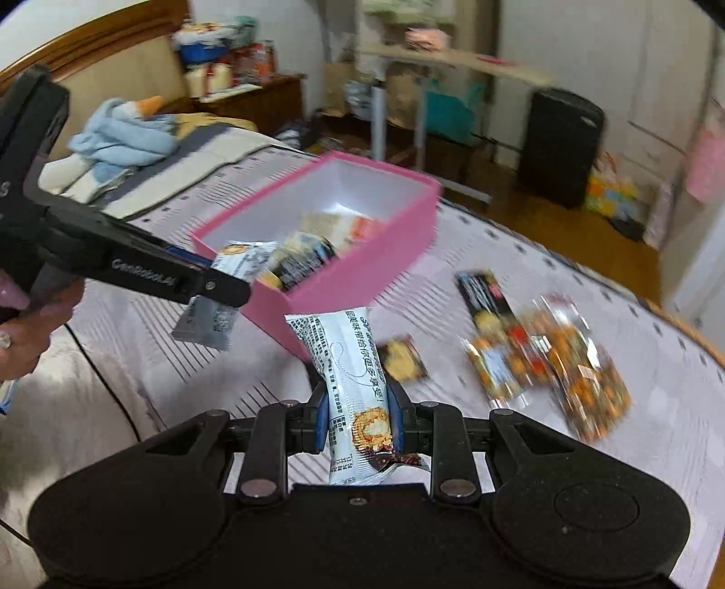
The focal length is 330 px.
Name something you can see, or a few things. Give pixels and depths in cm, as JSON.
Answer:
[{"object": "pink box", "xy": [363, 272], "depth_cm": 39.0}]

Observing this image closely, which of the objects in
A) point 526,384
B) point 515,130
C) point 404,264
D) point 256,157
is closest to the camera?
point 526,384

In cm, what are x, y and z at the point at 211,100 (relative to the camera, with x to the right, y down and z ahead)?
(-55.3, -80.0, 98.8)

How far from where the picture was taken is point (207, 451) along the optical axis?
67 millimetres

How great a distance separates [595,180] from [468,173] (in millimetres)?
661

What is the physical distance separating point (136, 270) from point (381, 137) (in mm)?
1124

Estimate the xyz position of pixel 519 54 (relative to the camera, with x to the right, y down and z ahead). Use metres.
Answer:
(0.752, -1.216, 1.089)

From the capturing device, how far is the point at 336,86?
1.572 metres

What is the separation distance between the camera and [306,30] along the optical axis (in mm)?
1352

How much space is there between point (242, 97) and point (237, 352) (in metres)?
1.138

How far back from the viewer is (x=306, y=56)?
1470 millimetres

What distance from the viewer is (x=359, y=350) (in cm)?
14.3

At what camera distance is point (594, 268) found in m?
1.112

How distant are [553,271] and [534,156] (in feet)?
3.801

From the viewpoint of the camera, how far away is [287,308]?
31.8cm

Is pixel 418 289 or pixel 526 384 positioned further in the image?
pixel 418 289

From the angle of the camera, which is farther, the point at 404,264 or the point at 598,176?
the point at 598,176

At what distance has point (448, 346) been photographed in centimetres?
39.4
